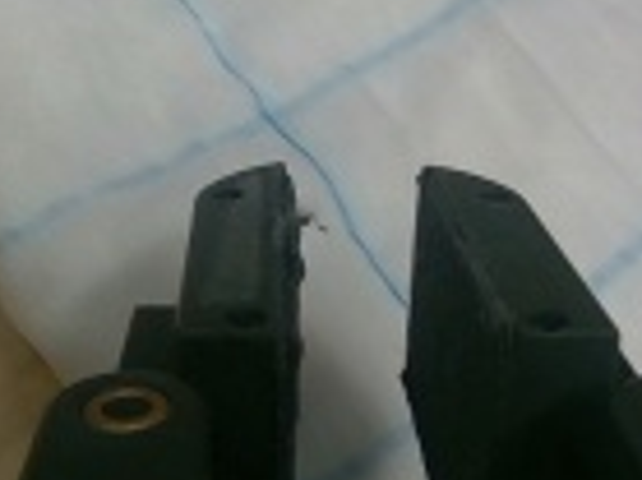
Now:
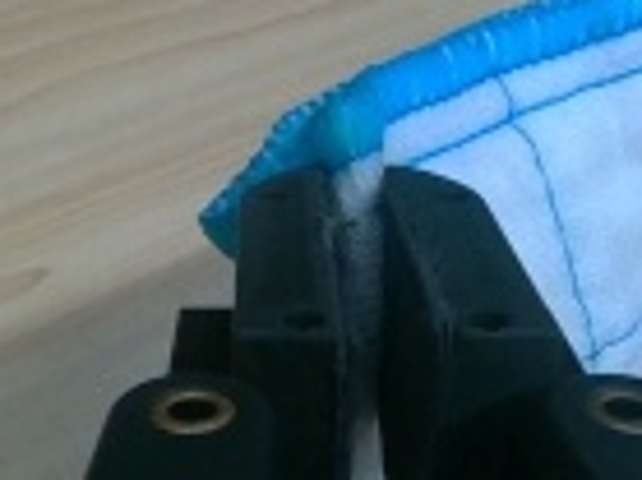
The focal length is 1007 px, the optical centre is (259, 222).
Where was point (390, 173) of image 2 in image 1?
moved
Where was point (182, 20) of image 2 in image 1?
out of view
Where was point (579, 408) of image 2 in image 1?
on the gripper
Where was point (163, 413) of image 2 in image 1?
on the gripper
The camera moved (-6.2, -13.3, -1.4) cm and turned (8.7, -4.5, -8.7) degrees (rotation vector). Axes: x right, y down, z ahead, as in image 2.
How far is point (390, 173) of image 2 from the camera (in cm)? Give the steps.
Same point in image 1: it moved, so can't triangulate
Depth by eye ≈ 10.1 cm
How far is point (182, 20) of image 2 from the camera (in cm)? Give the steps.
Same point in image 1: out of view, so can't triangulate
Depth by eye ≈ 30.5 cm
